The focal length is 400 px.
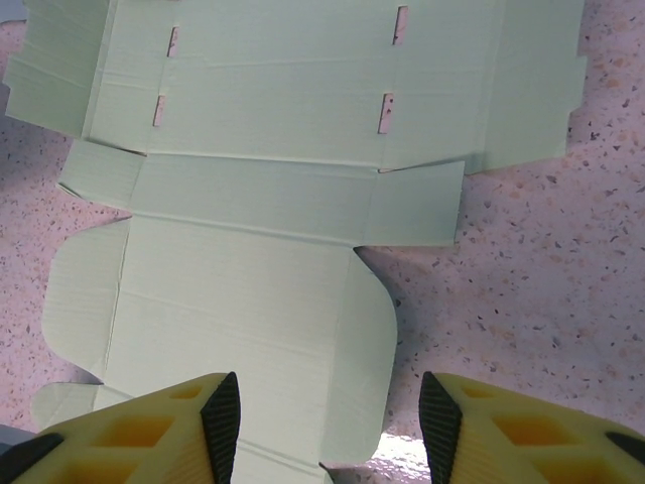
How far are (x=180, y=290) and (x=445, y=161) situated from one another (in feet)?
0.510

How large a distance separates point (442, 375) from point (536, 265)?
0.098 metres

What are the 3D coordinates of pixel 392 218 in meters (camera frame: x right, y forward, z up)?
(0.032, 0.184, 0.013)

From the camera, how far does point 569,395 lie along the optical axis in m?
0.150

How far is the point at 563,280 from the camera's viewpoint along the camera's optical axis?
15.6 cm

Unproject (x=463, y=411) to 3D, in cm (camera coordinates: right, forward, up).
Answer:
(2.4, 6.9, -2.9)

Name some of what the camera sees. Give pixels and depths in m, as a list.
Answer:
- paper box [272, 202]: 0.207 m

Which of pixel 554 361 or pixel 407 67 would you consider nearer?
pixel 554 361

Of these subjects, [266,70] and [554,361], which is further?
[266,70]

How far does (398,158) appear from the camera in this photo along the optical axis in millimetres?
186

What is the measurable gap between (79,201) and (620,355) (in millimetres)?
304

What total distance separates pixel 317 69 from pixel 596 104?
0.423ft

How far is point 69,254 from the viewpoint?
25.6 cm

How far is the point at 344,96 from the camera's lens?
0.656 ft

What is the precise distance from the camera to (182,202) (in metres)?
0.228

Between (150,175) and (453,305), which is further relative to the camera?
(150,175)

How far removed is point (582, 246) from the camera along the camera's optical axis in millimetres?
155

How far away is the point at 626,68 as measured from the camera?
15.7 cm
